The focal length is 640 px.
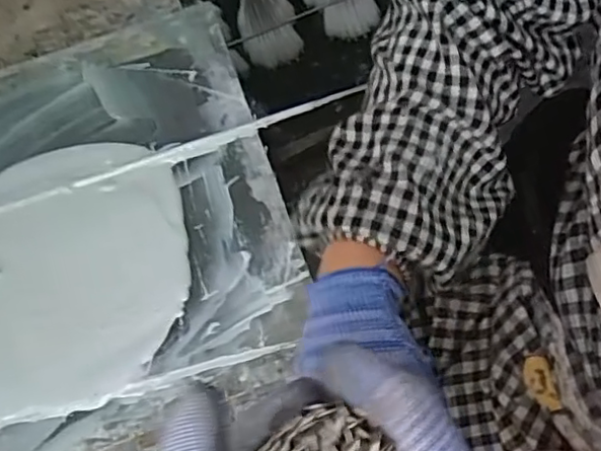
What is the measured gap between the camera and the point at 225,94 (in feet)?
1.774

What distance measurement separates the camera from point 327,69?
1.416 meters

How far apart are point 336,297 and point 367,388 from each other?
0.421ft

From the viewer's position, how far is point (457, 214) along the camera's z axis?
0.350 meters

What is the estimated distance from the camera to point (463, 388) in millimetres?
469

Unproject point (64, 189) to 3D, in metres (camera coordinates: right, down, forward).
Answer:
(-0.173, -0.026, 0.514)

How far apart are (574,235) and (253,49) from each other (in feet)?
3.094

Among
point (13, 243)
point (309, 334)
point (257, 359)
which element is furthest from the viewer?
point (13, 243)

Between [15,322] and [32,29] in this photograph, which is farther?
[32,29]

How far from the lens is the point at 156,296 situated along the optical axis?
1.537 ft

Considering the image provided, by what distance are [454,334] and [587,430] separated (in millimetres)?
124

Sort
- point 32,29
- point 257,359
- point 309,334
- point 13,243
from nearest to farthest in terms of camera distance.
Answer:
point 309,334, point 257,359, point 13,243, point 32,29

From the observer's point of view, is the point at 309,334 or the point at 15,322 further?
the point at 15,322

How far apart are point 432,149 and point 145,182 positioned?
252 mm

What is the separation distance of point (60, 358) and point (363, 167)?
0.261 metres

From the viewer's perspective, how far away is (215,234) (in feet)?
1.594

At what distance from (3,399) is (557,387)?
14.64 inches

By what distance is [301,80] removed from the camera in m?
1.403

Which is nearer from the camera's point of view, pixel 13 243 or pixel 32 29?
pixel 13 243

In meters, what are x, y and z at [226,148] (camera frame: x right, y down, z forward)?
(-0.054, -0.060, 0.519)

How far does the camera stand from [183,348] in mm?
449

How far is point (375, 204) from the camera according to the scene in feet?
1.059

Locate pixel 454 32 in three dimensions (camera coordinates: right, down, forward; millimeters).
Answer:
(89, -109, 356)
